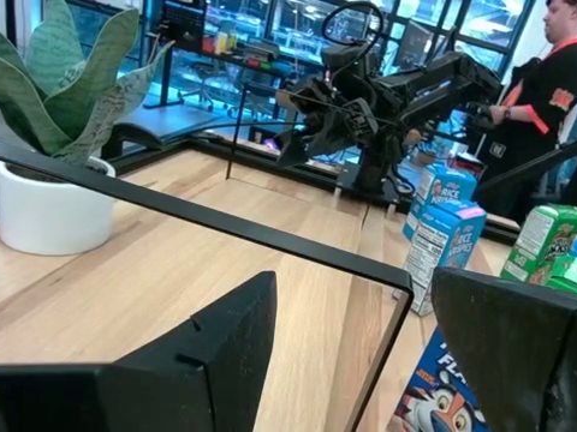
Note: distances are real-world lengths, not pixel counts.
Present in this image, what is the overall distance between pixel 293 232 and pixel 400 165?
0.420 m

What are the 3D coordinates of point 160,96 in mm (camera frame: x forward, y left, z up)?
(4383, 1394, 1311)

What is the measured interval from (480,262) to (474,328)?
597 mm

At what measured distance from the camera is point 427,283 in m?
0.419

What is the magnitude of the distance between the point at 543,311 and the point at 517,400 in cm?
1.8

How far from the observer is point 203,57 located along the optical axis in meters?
4.171

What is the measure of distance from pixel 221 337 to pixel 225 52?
14.667 feet

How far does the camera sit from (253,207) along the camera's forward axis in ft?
1.605

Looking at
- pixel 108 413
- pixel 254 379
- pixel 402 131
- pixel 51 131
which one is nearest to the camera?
pixel 108 413

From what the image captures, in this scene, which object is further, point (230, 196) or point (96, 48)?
point (230, 196)

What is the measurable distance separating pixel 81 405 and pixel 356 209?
674 mm

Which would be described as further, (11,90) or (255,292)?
(11,90)

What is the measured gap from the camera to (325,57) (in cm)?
61.7

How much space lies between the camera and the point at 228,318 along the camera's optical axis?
7.6 centimetres

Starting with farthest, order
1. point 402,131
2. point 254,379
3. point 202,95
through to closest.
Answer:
1. point 202,95
2. point 402,131
3. point 254,379

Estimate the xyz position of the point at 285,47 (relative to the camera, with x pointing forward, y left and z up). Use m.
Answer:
(4.131, 0.025, 1.783)

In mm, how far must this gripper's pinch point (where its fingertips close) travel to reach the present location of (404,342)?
308

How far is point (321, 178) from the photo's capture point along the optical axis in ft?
2.499

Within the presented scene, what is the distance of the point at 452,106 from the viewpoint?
75.4 cm

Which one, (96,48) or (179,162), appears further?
(179,162)

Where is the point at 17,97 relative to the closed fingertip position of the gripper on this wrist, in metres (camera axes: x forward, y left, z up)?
(0.211, 0.230, 0.113)

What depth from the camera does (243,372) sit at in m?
0.076

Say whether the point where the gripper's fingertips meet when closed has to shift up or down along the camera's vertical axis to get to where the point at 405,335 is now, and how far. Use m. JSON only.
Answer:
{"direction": "down", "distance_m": 0.103}

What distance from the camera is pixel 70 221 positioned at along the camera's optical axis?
38.3 cm

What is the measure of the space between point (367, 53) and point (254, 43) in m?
3.838

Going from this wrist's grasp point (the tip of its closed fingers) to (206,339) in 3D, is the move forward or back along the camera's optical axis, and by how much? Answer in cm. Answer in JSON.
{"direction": "back", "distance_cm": 4.1}

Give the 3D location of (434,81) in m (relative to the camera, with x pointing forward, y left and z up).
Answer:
(0.717, -0.276, 0.255)
